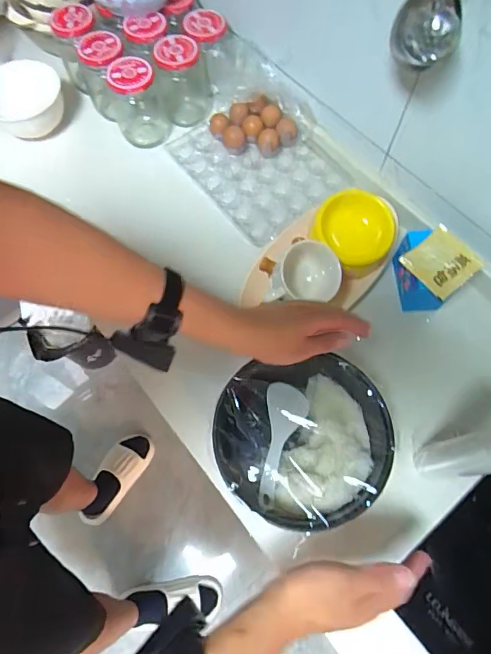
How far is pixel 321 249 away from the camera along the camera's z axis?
60.1 centimetres

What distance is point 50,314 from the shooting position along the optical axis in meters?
1.238

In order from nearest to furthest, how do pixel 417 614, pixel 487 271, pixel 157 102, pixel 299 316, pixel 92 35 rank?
pixel 299 316 → pixel 417 614 → pixel 487 271 → pixel 92 35 → pixel 157 102

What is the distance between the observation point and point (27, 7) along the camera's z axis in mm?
815

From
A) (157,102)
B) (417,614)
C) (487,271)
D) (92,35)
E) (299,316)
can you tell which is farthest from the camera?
(157,102)

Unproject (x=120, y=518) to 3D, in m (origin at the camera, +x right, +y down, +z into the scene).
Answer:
(-0.386, 0.590, 1.271)

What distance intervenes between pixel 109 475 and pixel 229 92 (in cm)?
106.5

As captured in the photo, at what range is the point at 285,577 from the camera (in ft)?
1.258

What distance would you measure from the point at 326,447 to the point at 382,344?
0.346 m

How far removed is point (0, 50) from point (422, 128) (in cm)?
89.1

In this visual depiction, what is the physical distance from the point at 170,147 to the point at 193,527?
1.066 m

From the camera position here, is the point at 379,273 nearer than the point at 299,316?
No

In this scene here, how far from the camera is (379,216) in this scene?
66.3 centimetres

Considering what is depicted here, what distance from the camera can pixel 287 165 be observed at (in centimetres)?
79.5

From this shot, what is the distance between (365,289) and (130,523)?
1.038m

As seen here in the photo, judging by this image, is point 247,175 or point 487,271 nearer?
point 487,271

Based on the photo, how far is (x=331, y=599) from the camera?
36.4cm

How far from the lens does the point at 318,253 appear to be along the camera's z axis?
0.607 meters

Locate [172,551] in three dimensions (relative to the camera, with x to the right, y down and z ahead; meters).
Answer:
(-0.220, 0.671, 1.232)

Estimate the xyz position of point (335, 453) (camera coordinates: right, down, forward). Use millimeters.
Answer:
(117, 165, 543)

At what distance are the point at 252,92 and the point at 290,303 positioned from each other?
0.510 meters

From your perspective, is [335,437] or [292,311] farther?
[335,437]

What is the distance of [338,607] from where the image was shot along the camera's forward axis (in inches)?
14.26
